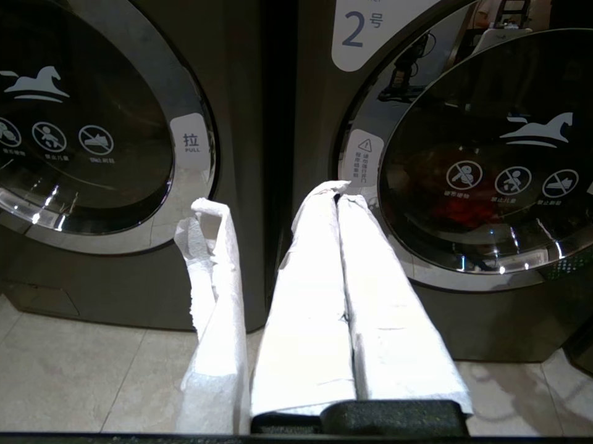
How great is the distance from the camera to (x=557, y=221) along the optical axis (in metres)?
0.694

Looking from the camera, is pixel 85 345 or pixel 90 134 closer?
pixel 90 134

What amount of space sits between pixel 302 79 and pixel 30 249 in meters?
0.697

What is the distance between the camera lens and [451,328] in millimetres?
907

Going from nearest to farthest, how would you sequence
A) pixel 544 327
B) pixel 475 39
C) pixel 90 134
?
pixel 475 39 < pixel 90 134 < pixel 544 327

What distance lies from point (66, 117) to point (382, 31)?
496 mm

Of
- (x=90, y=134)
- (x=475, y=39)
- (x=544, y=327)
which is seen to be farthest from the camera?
(x=544, y=327)

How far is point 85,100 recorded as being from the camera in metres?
0.618

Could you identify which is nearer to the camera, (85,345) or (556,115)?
(556,115)

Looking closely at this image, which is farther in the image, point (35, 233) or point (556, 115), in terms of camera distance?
point (35, 233)

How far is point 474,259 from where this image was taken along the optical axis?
76.1 cm

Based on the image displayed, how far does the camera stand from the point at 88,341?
1038 millimetres

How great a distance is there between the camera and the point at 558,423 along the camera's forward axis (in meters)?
0.908

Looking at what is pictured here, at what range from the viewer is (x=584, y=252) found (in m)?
0.713

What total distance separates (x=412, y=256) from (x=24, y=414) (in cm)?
92.7

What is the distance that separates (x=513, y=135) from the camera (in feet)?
1.917

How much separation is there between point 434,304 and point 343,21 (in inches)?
23.38

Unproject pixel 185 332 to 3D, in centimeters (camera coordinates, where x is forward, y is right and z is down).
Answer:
(106.1, -29.7, 29.0)

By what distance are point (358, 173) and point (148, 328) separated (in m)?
0.744

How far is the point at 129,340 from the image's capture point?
1042 millimetres

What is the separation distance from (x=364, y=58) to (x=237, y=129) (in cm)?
22.5

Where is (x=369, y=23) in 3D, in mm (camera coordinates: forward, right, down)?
(489, 86, -239)

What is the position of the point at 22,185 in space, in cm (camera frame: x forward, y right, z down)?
(74.8, -51.2, -6.7)
